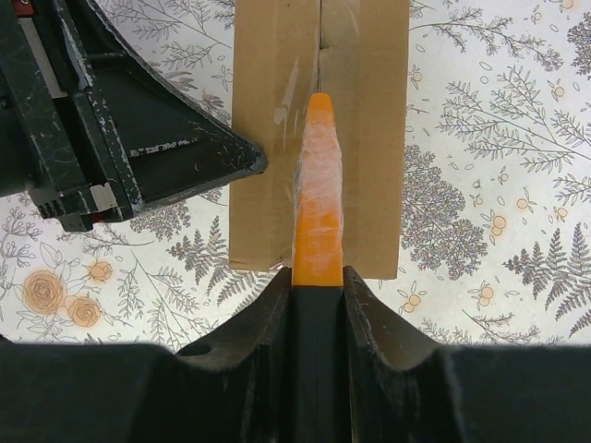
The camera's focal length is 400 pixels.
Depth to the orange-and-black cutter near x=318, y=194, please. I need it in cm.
12.8
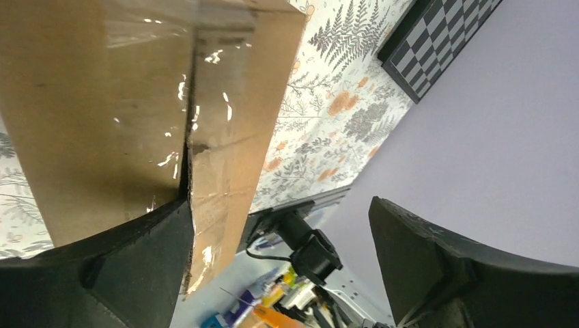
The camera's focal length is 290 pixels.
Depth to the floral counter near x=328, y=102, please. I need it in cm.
44.3
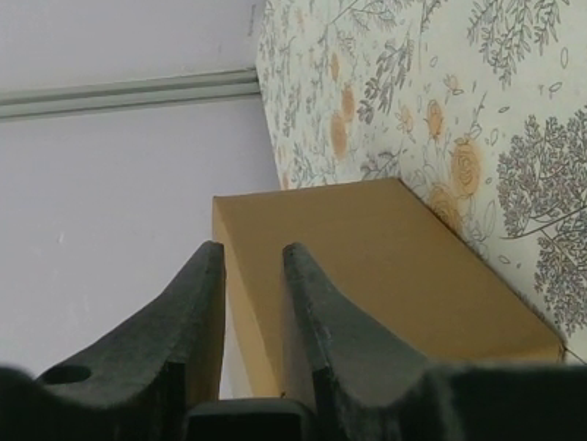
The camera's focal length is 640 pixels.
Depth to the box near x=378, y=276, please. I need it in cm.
30.6
